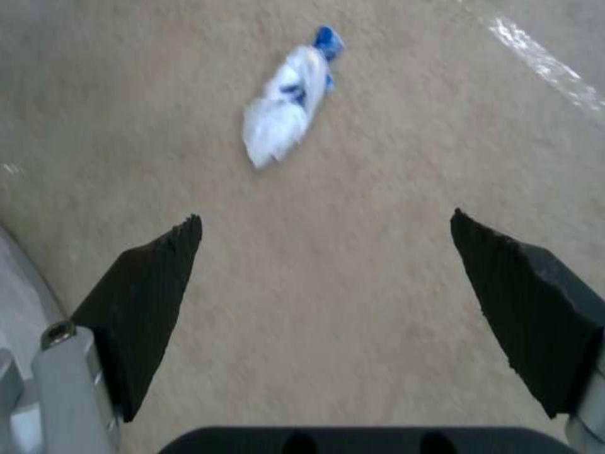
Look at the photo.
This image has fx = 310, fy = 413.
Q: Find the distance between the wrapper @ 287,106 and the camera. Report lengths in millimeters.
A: about 393 mm
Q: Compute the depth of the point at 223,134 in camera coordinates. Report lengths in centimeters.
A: about 41.4 cm
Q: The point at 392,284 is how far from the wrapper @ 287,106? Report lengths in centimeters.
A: about 21.8 cm
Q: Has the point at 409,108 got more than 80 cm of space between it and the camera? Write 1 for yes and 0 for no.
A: 0
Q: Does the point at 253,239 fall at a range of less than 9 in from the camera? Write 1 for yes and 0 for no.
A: 0
